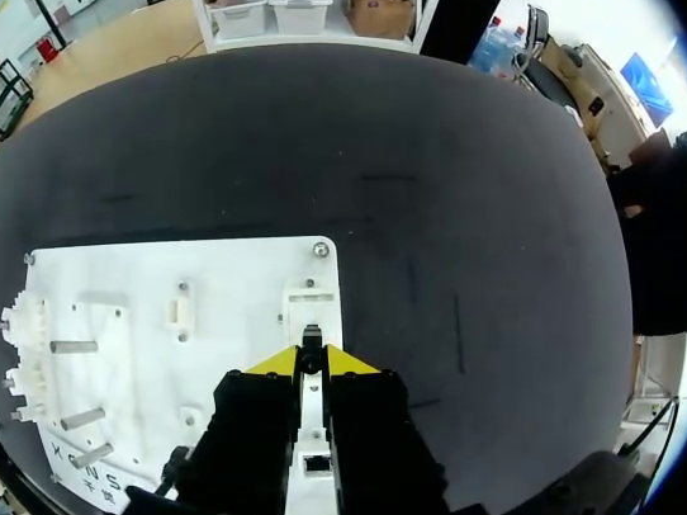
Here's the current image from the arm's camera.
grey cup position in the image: not in frame
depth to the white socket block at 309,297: 13.1 cm
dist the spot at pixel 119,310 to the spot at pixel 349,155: 19.3 cm
